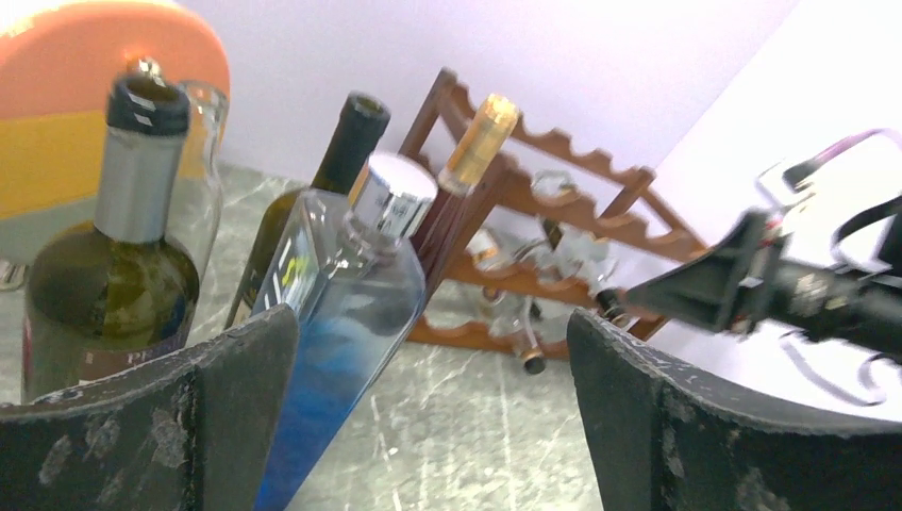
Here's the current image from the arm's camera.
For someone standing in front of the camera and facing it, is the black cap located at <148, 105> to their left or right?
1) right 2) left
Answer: 1
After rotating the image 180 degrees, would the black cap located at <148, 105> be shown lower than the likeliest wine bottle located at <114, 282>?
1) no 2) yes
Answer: 2
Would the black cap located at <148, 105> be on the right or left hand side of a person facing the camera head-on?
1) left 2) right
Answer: 2
